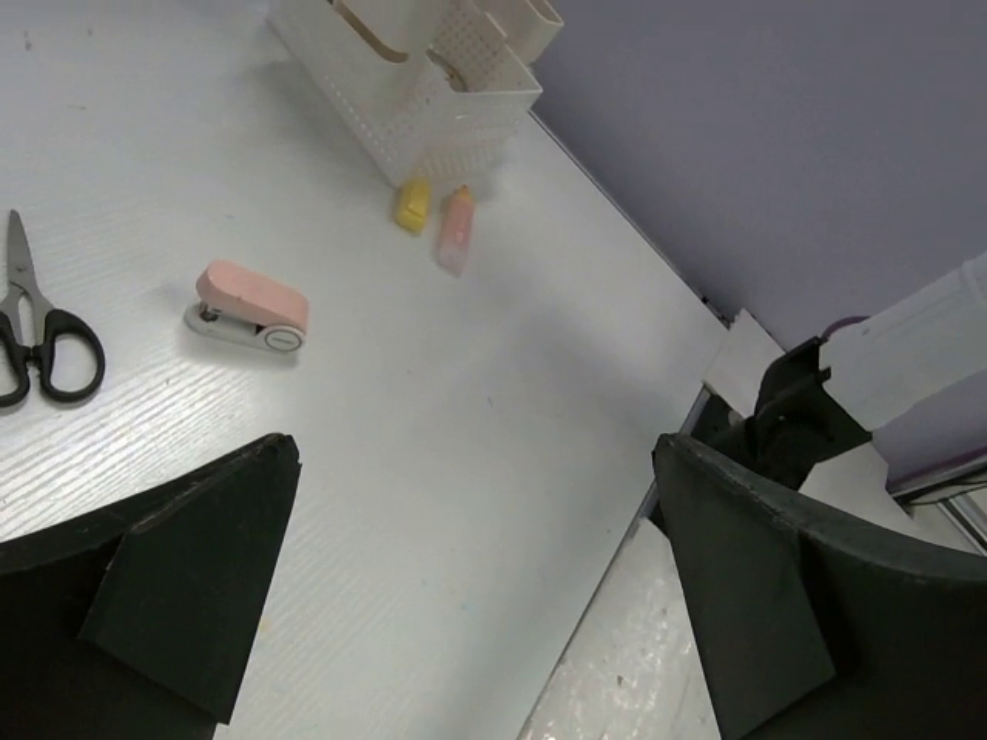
Between the white organiser at x=423, y=127 and the scissors at x=53, y=322, the one farther from the gripper's fingertips is the white organiser.
Direction to move the gripper sideways, toward the yellow marker at x=417, y=193: left.
the scissors at x=53, y=322 is the destination; in depth from the camera, the yellow marker at x=417, y=193 goes closer
The vertical direction in the picture that takes the scissors at x=53, y=322 to the yellow marker at x=417, y=193 is up.
